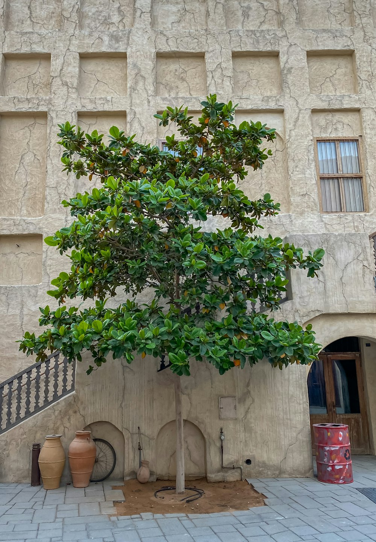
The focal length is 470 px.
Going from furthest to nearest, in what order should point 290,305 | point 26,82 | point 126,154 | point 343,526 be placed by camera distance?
point 26,82
point 290,305
point 126,154
point 343,526

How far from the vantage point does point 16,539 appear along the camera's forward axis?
19.1 ft

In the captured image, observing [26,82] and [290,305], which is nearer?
[290,305]

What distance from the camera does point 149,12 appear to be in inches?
451

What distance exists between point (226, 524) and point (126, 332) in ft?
9.58

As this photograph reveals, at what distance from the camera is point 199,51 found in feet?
37.0

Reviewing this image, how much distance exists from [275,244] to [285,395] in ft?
11.5

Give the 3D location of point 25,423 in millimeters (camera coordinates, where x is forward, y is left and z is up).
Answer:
(8805, 3054, -2857)

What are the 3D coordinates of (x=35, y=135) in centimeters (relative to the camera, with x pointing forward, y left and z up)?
(1096, 355, 317)

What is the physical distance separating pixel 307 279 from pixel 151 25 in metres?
7.30

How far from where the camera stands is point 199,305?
337 inches

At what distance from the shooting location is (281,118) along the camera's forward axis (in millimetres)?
11031

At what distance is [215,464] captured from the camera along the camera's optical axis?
28.7ft

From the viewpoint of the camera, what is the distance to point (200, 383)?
9.16 m

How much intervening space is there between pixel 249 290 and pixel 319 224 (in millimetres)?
3649

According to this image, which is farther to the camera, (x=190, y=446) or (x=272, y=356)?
(x=190, y=446)

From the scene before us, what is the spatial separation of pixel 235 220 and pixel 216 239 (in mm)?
920

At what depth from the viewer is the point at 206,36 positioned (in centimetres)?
1135

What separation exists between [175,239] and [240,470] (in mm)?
4811

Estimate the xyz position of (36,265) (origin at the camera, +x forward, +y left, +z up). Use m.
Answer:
(10.28, 3.31, 0.12)

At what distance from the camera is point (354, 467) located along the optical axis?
9.39m

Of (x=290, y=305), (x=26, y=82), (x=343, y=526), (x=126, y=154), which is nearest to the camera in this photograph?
(x=343, y=526)

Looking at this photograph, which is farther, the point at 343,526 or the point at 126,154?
the point at 126,154
